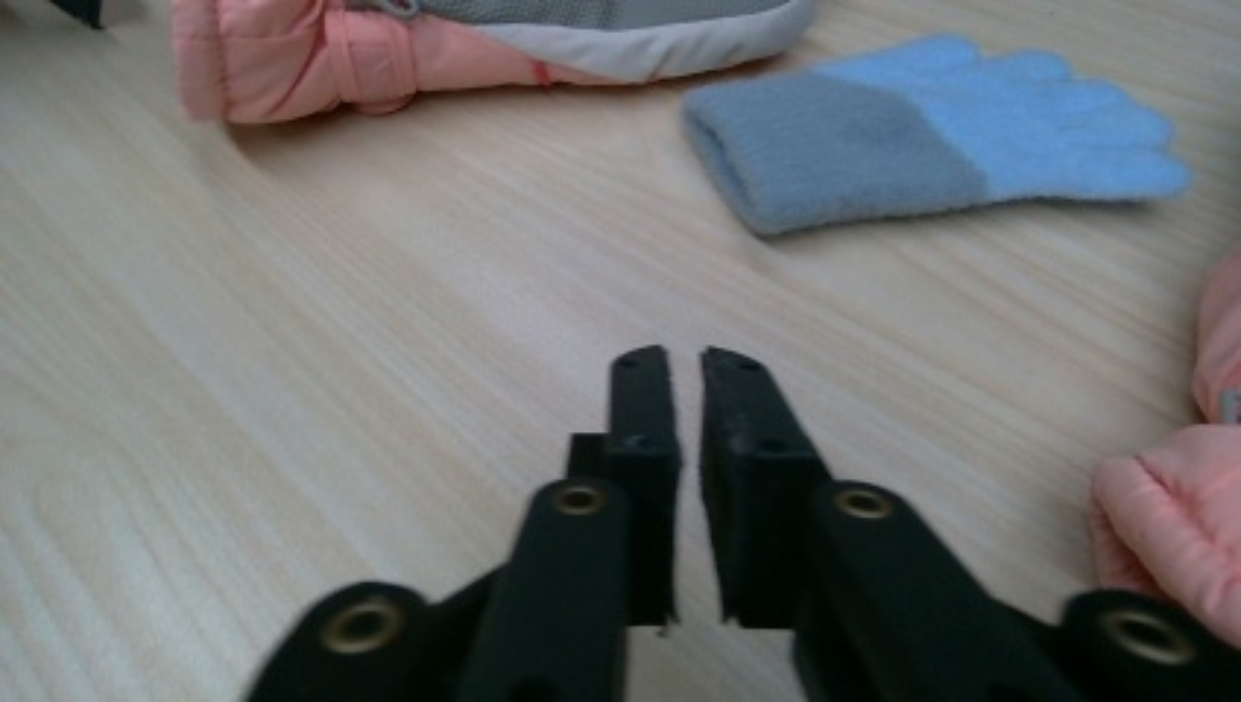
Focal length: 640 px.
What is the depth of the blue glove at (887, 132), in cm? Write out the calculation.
Physical span ≈ 13.5 cm
Edge pixels: (695, 150), (1149, 108)
Span in pixels = √((1149 - 695)² + (150 - 108)²) = 456 px
Depth = focal length · physical span / span in pixels = 640 · 13.5 / 456 = 18.9 cm
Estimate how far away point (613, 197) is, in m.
0.18
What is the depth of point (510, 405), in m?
0.15
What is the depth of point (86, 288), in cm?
16.8
